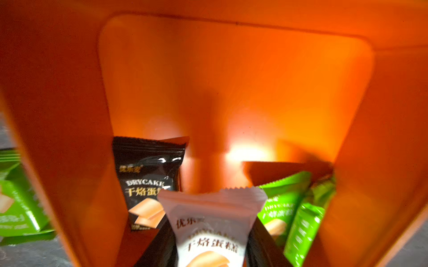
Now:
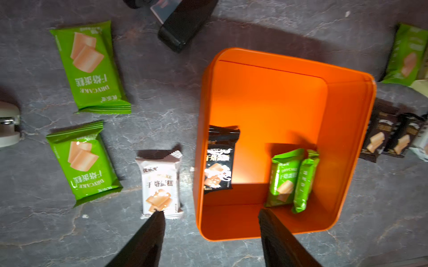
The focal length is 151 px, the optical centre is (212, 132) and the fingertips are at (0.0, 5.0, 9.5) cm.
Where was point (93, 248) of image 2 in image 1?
out of view
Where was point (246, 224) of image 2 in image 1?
out of view
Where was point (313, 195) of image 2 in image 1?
[319, 247]
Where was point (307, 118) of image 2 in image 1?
[321, 119]
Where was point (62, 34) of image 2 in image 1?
out of view
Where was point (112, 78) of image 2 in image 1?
out of view
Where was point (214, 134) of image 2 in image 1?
[137, 155]
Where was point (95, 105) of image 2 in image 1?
out of view
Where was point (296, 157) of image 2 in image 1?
[294, 185]
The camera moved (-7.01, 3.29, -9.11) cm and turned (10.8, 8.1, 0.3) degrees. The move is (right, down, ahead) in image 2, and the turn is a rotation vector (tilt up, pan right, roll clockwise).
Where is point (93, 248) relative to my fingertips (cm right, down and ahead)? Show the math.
Match in image 1: out of view, so can't triangulate
Depth ≈ 19.9 cm
Right of the camera ≈ -15.8 cm
Down from the camera ≈ 14.5 cm
From the fingertips = (right, down, depth) − fingertips = (-15.8, 14.5, 19.9) − (0.0, 5.0, 9.5) = (-15.8, 9.5, 10.4) cm
Would the fingertips close on that exact spot? no
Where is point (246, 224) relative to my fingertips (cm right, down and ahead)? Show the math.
Match in image 1: out of view, so can't triangulate
Depth ≈ 18.8 cm
Right of the camera ≈ 4.2 cm
Down from the camera ≈ 10.8 cm
From the fingertips = (right, down, depth) − fingertips = (4.2, 10.8, 18.8) − (0.0, 5.0, 9.5) = (4.2, 5.8, 9.3) cm
Would the fingertips close on that exact spot? no
